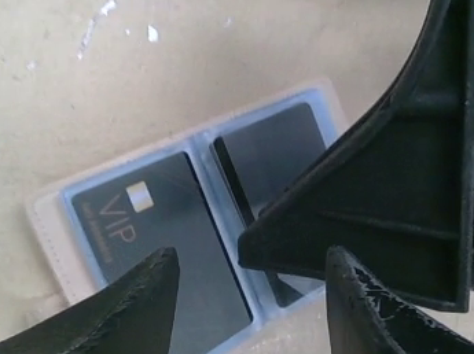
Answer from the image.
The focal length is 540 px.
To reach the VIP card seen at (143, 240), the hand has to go left.
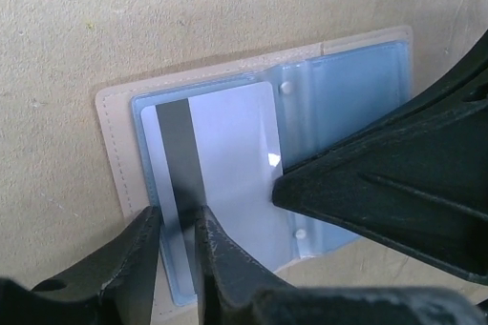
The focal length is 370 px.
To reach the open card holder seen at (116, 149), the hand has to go left.
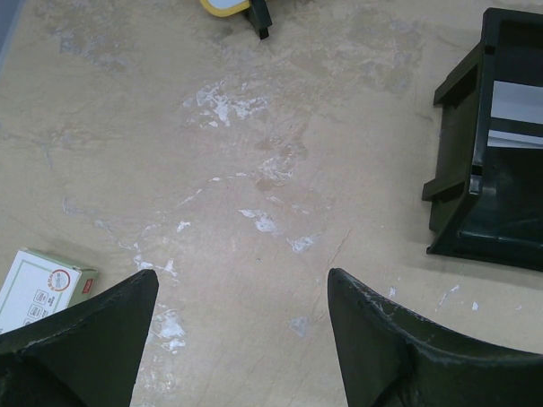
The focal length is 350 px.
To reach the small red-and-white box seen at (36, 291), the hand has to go left.
